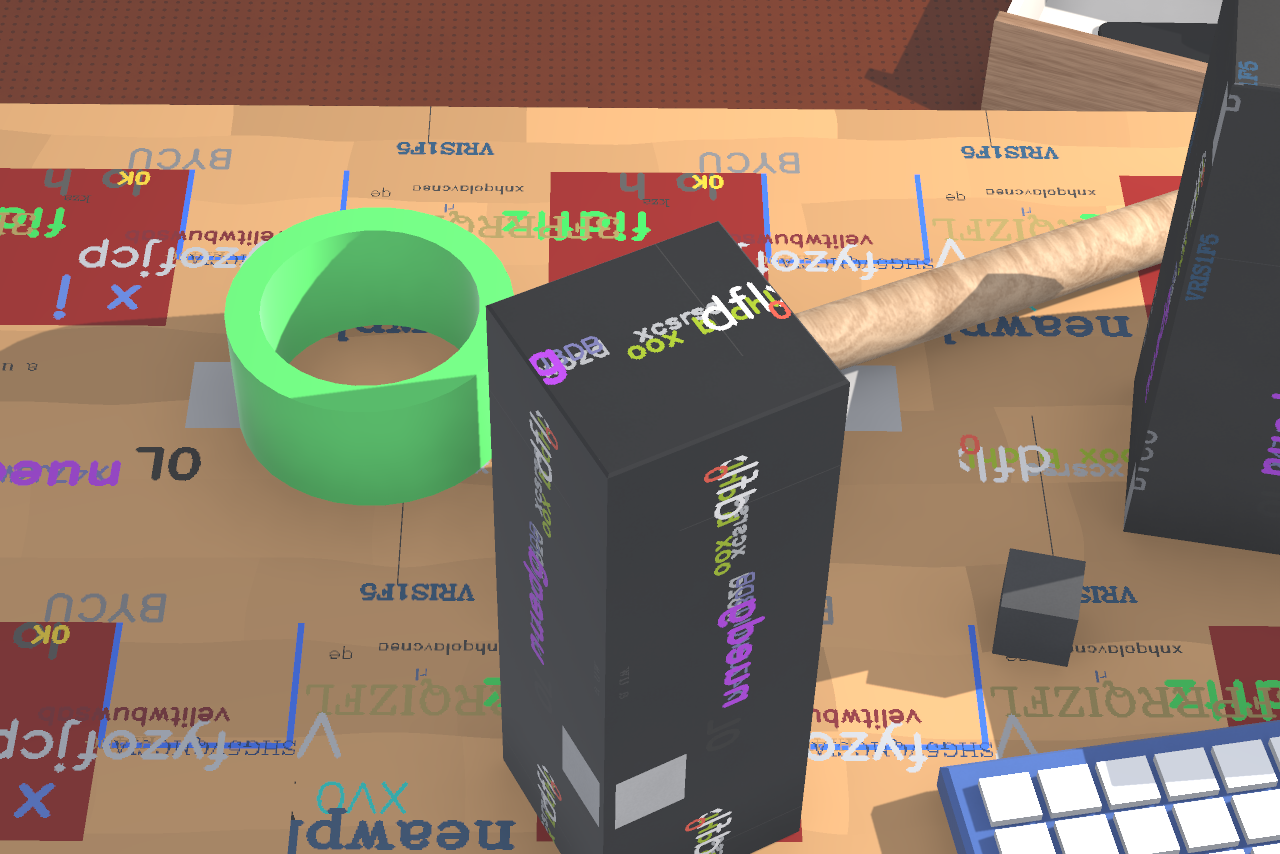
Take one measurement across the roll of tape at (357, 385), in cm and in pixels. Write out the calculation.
Actual span ~ 11.0 cm
Endpoints: (342, 502), (382, 207)
Span in pixels = sqrt((382 - 342)**2 + (502 - 207)**2) = 298 px
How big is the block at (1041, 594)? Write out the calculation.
Actual span ~ 3.5 cm
Endpoints: (1030, 659), (1048, 555)
Span in pixels = sqrt((1048 - 1030)**2 + (659 - 555)**2) = 106 px
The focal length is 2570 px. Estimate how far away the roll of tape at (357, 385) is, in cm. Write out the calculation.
Distance = focal length * actual span / span in pixels = 2570 * 11.0 / 298 = 94.9 cm
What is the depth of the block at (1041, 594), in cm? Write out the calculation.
Distance = focal length * actual span / span in pixels = 2570 * 3.5 / 106 = 84.9 cm
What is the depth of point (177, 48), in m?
2.02
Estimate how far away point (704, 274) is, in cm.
67.7
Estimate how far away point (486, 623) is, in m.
0.86
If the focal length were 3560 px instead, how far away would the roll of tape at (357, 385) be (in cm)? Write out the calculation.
Distance = focal length * actual span / span in pixels = 3560 * 11.0 / 298 = 131.4 cm
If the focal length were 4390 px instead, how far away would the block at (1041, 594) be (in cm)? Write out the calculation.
Distance = focal length * actual span / span in pixels = 4390 * 3.5 / 106 = 145.0 cm
